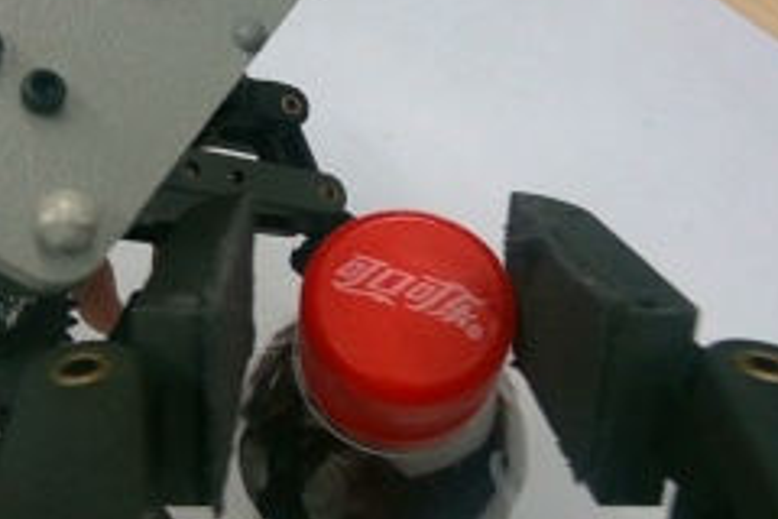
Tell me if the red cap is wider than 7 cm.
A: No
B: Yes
A
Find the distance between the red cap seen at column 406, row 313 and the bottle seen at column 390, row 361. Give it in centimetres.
0.8 cm
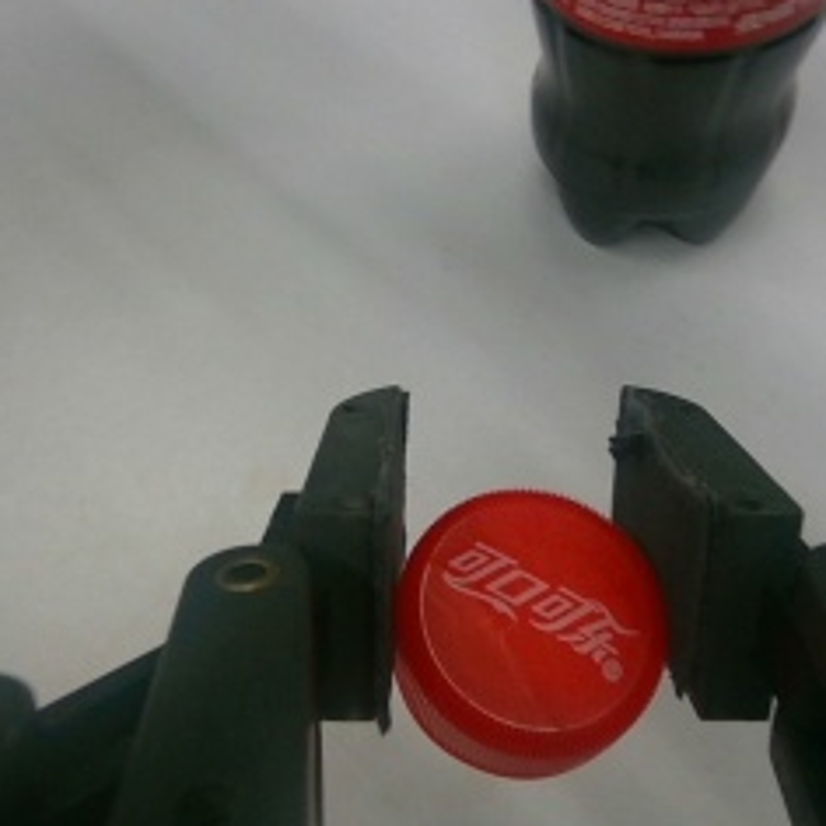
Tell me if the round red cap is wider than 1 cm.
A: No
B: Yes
B
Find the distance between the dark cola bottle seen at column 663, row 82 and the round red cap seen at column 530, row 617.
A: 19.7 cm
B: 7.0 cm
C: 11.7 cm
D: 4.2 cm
C
